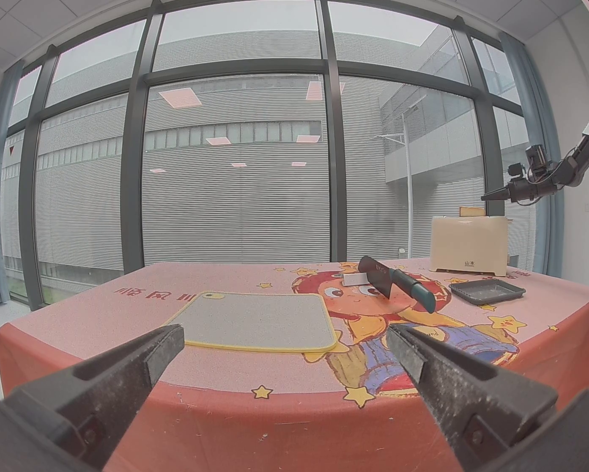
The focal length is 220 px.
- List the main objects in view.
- Toaster, cutting board, dark tray, green-handled utensil, robot grippers
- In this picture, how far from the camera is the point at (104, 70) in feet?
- 4.0 feet.
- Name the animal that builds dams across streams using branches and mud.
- The beaver builds dams across streams using branches and mud.
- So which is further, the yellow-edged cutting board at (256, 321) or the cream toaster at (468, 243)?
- The cream toaster.
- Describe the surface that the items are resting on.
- A table with a pink cartoon-print tablecloth
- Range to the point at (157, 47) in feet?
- 4.2 feet.
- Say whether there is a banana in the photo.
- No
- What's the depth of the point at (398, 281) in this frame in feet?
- 1.2 feet.
